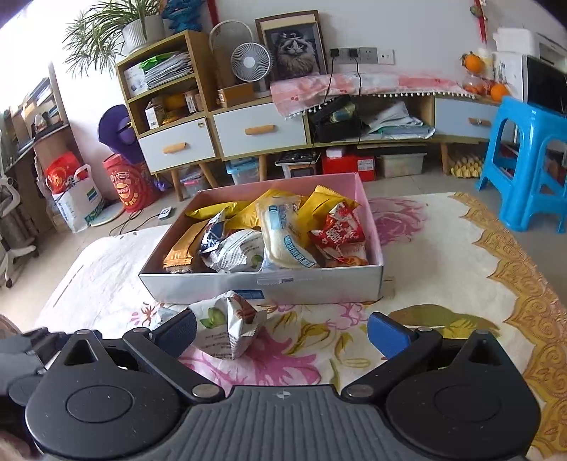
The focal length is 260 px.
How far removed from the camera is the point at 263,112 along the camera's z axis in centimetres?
93.6

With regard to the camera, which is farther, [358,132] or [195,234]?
[358,132]

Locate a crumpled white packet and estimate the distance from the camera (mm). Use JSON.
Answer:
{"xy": [226, 327], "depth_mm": 193}

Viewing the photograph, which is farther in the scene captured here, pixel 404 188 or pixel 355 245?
pixel 404 188

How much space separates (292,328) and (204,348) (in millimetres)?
80

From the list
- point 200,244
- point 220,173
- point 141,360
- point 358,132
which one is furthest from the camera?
point 220,173

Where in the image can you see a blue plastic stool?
(532,159)

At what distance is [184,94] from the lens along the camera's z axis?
3.331 ft

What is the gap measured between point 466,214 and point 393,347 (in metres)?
0.32

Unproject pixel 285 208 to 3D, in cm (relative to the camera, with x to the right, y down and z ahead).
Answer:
(0.1, -4.3, 26.9)

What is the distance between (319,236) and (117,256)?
1.148 ft

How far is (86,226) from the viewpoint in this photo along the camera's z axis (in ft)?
4.46

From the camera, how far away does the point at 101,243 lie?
1.447 ft

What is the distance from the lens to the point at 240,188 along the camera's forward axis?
0.39 meters

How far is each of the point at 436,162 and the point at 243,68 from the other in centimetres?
103.7

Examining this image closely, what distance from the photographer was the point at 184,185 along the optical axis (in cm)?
122.3

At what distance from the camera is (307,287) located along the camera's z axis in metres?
0.23

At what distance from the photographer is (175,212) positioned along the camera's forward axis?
1.19 meters

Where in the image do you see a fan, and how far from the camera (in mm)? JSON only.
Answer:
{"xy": [250, 64], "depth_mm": 902}

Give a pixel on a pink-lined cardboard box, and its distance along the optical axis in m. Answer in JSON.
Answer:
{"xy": [269, 287], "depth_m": 0.236}

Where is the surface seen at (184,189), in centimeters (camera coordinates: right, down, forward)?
(-51.8, -31.3, 126.8)
